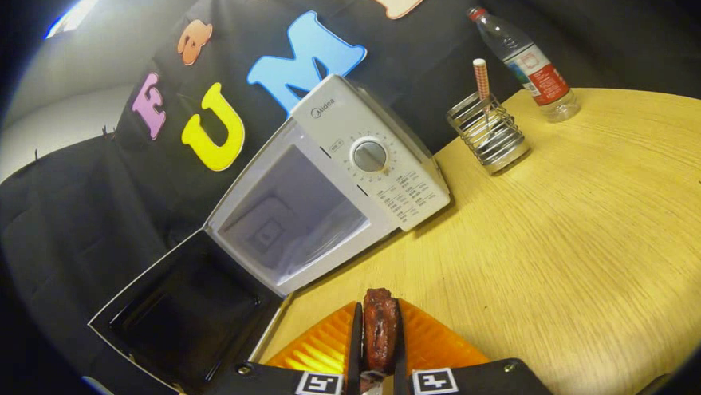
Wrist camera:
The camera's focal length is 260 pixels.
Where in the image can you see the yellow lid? not in this picture
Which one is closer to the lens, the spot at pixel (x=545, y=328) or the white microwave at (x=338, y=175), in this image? spot at pixel (x=545, y=328)
